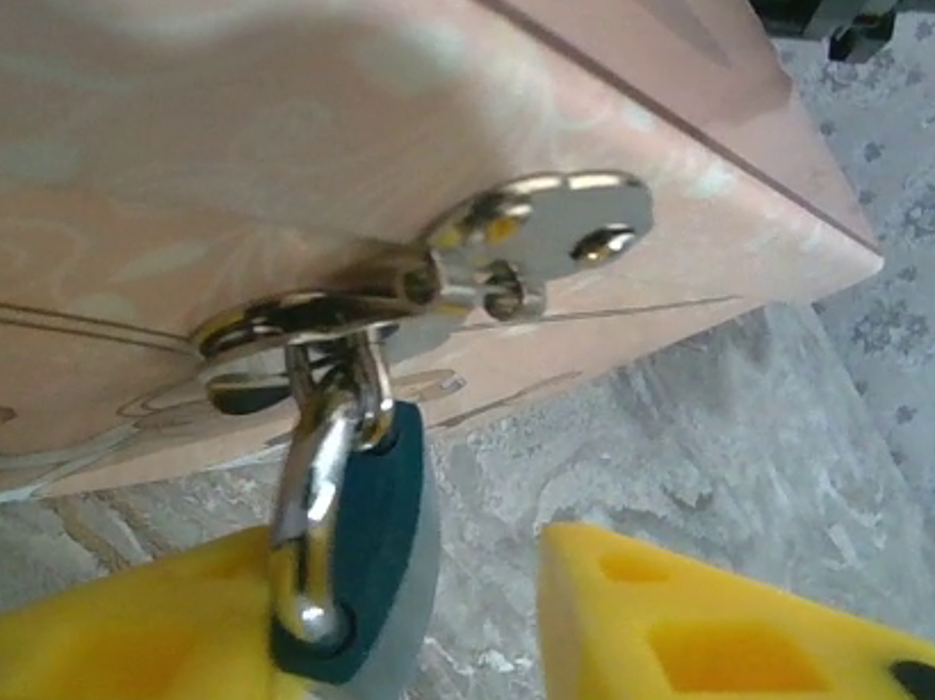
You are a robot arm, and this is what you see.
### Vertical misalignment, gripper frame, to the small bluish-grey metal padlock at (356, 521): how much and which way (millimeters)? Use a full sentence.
The up/down move of the end effector in its own frame that lines it up with the small bluish-grey metal padlock at (356, 521) is 18 millimetres up.

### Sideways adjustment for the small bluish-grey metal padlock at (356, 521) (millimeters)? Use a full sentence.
Lining my fingers up with the small bluish-grey metal padlock at (356, 521) takes a sideways move of 6 millimetres left.

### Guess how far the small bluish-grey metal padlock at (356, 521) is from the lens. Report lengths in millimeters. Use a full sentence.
The small bluish-grey metal padlock at (356, 521) appears at a camera distance of 75 millimetres.

